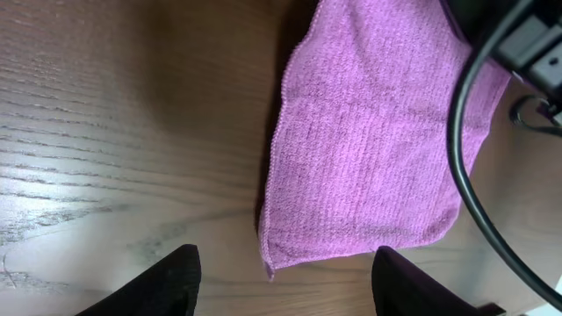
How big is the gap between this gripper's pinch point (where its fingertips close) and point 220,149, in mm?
122

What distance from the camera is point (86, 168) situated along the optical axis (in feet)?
0.55

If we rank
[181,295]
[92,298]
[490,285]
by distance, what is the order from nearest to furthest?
[181,295], [92,298], [490,285]

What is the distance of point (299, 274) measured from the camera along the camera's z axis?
0.905ft

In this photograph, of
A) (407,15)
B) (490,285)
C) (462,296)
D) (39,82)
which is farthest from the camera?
(490,285)

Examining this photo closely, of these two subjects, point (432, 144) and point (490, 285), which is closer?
point (432, 144)

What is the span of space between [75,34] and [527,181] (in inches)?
24.13

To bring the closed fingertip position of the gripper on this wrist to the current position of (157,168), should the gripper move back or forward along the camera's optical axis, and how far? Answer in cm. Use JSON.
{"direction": "forward", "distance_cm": 9.0}

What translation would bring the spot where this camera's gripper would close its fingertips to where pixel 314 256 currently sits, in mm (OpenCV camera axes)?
(31, 60, 176)

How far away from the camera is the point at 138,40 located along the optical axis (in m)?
0.16

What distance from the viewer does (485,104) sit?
34.1cm

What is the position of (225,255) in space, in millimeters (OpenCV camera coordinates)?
(-47, 78, 229)

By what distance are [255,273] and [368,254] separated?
5.44 inches

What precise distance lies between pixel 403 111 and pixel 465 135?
0.11m

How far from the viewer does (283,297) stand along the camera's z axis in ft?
0.90

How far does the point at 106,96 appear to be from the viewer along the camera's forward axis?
6.33 inches

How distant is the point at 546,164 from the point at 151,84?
2.039ft

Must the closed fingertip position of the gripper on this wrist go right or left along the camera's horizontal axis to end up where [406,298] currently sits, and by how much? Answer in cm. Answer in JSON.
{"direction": "right", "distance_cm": 3.2}

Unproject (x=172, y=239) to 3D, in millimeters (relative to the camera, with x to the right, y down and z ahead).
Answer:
(-80, 58, 204)

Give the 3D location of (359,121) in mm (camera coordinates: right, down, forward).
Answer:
(67, -33, 252)

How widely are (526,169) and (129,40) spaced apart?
0.57m

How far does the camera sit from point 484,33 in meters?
0.13

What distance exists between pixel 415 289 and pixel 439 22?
0.925 feet

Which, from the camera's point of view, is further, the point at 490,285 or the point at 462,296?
the point at 490,285

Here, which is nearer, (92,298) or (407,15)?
(92,298)

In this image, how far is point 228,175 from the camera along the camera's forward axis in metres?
0.21

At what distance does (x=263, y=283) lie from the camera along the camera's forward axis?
10.12 inches
